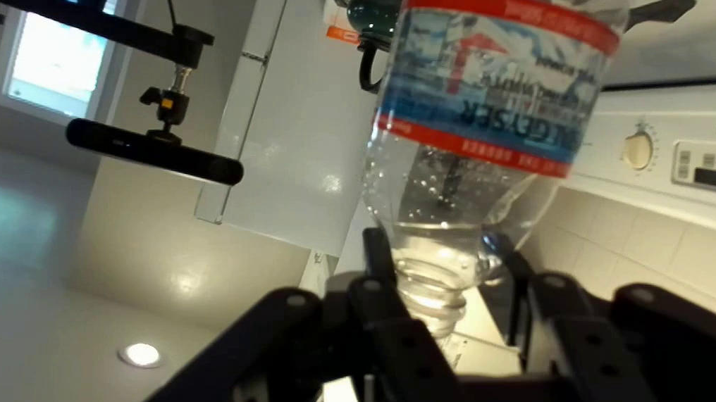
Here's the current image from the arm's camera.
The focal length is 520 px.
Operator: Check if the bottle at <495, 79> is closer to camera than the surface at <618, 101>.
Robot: yes
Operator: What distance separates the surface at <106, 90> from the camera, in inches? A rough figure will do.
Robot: 165 in
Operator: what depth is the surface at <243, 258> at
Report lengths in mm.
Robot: 2530 mm
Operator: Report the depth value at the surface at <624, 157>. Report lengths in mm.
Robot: 754 mm
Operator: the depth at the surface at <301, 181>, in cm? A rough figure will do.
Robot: 174 cm
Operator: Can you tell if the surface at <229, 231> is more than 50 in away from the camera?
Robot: yes
